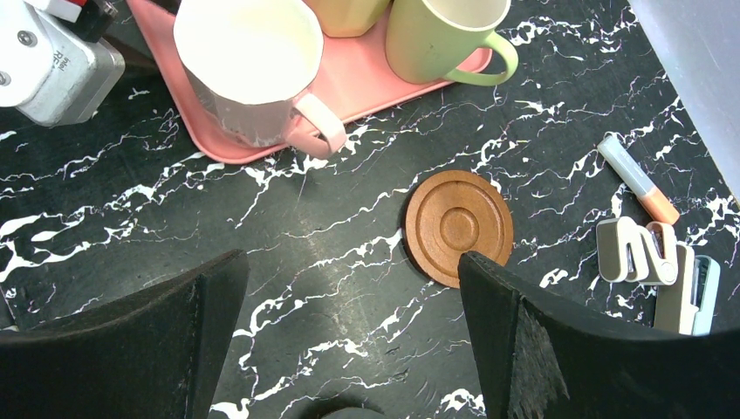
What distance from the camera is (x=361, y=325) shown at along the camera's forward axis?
31.9 cm

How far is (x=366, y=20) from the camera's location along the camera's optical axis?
1.056 ft

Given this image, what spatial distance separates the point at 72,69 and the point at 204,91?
7.3cm

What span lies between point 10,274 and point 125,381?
10.77 inches

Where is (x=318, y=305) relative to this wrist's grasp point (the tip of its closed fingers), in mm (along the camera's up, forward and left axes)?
(-58, 163, 35)

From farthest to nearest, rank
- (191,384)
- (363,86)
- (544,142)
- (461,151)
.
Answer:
(544,142)
(461,151)
(363,86)
(191,384)

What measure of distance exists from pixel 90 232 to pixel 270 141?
0.151 m

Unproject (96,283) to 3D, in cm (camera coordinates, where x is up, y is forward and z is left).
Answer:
(-5.1, 27.3, 20.0)

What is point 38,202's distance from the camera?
0.892ft

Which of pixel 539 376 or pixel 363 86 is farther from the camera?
pixel 363 86

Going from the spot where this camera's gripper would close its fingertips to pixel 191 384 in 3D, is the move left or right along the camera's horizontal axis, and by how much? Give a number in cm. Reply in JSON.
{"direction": "left", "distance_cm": 4.1}

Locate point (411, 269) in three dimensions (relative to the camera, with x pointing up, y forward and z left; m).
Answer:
(-0.050, 0.339, -0.036)

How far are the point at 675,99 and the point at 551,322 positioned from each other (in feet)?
1.792

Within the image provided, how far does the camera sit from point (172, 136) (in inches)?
11.97

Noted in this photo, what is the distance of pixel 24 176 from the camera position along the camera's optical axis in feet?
0.894

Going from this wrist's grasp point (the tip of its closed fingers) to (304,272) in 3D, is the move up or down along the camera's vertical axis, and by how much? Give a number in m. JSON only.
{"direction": "down", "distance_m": 0.031}

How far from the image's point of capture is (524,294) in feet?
0.315

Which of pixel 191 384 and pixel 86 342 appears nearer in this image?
pixel 86 342

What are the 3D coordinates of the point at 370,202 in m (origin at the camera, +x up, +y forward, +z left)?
(0.009, 0.339, 0.000)

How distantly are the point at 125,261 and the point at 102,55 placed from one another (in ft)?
0.574

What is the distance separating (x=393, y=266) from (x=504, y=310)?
9.26 inches

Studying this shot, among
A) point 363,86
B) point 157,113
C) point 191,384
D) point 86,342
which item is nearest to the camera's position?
point 86,342

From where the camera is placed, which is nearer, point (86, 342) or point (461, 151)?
point (86, 342)

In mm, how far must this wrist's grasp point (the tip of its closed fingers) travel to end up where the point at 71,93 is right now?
134

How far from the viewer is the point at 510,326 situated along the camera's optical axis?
0.096 metres

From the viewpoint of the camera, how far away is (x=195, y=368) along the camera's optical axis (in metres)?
0.106

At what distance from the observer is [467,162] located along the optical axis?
373mm
